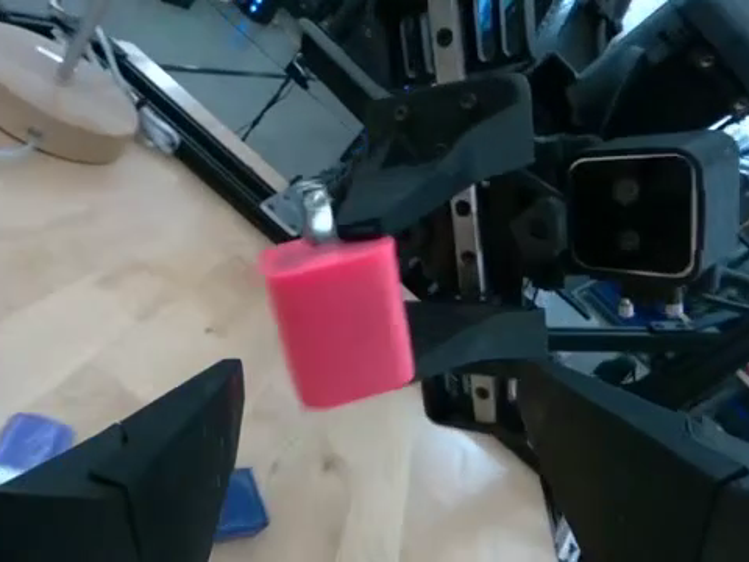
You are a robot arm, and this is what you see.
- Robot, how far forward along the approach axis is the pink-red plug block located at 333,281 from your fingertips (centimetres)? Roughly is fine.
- 2 centimetres
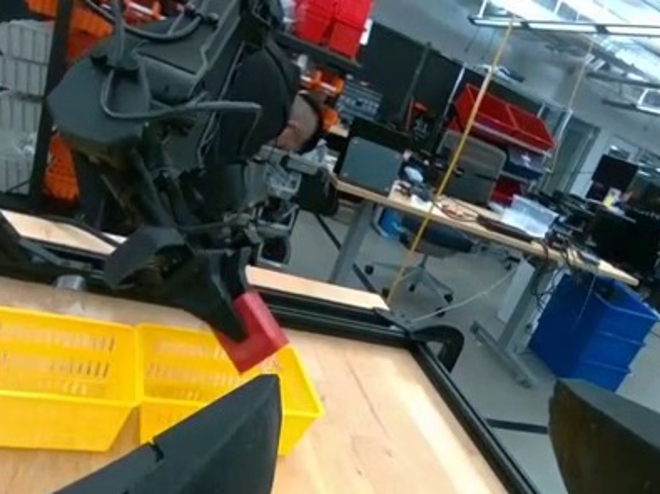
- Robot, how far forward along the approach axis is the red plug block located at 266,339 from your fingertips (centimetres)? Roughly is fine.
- 31 centimetres
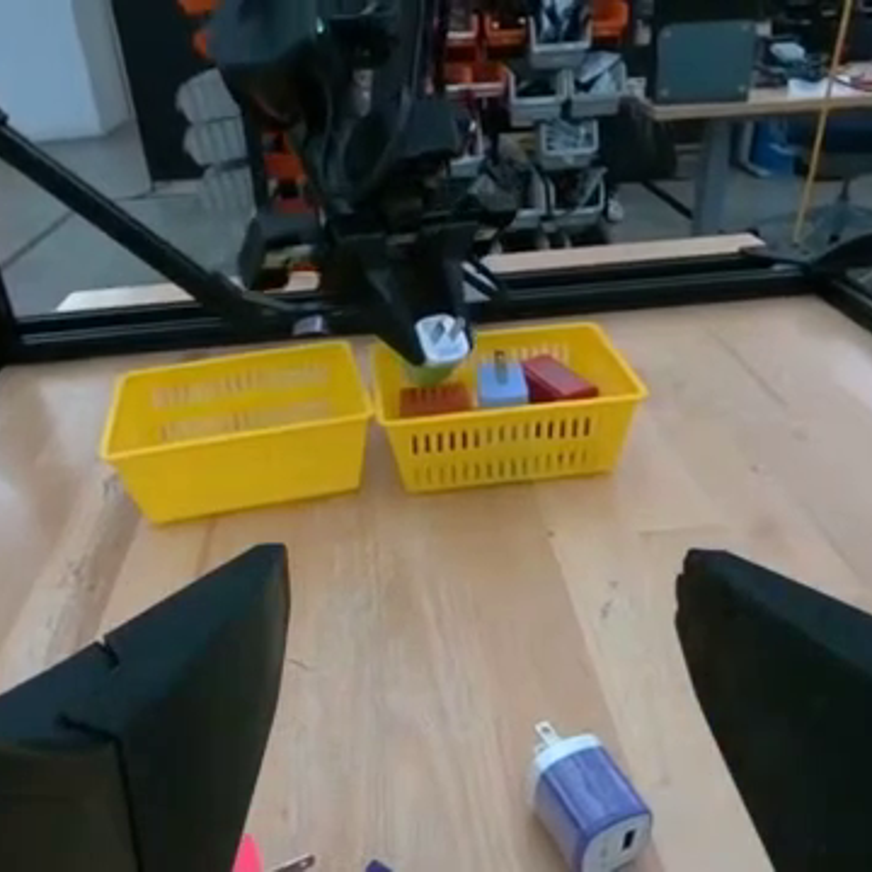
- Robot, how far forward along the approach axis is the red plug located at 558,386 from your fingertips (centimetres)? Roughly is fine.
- 35 centimetres
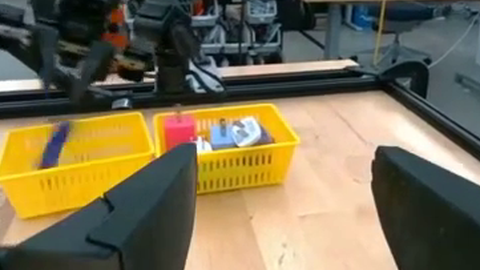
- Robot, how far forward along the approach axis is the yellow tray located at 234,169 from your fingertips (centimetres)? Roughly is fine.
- 30 centimetres
